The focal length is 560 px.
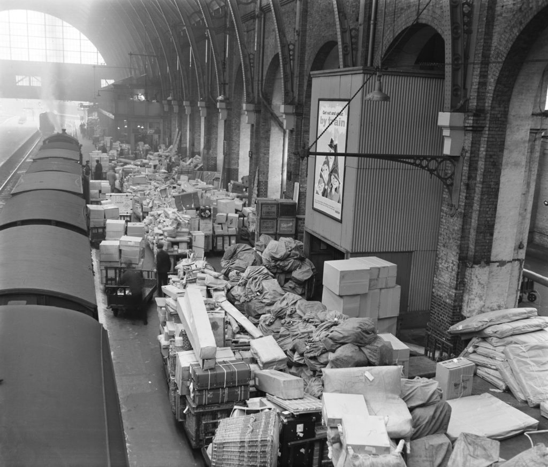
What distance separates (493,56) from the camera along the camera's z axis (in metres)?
8.73

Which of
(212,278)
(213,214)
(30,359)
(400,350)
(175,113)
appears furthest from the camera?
(175,113)

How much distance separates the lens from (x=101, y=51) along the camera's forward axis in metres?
61.8

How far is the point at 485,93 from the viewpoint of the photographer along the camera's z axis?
8.92m

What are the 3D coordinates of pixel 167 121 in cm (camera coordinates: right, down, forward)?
(-748, -787, 3912)

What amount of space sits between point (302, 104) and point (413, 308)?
7.74 m

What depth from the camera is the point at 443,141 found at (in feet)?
32.7

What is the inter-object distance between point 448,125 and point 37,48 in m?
61.5

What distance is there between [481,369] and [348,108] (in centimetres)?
509

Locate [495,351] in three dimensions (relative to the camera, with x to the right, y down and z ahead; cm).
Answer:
(339, 180, 853)

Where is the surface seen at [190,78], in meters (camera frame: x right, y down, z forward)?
(-4.64, -8.63, 31.19)

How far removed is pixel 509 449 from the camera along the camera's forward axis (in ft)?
22.0

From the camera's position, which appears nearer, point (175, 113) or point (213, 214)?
point (213, 214)

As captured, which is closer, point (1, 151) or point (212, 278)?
point (212, 278)

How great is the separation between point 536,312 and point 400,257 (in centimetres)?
257

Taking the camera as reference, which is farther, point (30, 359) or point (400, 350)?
point (400, 350)

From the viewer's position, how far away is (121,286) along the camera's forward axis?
11156mm

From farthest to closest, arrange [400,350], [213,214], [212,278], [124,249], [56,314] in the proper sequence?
1. [213,214]
2. [124,249]
3. [212,278]
4. [400,350]
5. [56,314]

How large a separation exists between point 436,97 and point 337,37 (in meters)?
3.64

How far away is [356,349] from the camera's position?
7027mm

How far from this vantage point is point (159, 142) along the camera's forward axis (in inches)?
1582

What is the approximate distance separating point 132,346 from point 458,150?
6.48 meters

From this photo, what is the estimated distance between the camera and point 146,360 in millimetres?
9219
